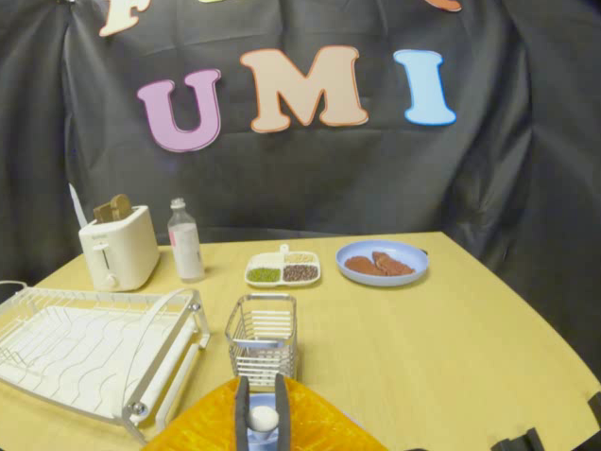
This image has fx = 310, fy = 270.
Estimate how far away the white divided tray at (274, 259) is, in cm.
66.2
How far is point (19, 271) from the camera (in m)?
0.811
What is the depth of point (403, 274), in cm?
55.4
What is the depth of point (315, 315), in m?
0.502
